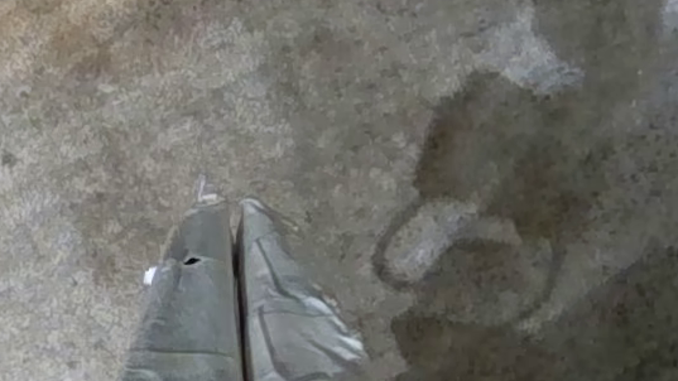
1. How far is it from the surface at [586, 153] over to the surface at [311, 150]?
approximately 16.2 centimetres
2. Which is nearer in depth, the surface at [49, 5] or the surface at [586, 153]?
the surface at [49, 5]
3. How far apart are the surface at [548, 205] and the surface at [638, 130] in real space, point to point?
approximately 6.5 centimetres
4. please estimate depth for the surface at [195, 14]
approximately 47.4 centimetres
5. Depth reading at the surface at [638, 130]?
approximately 53.3 centimetres
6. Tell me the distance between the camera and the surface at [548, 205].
approximately 52.9 centimetres
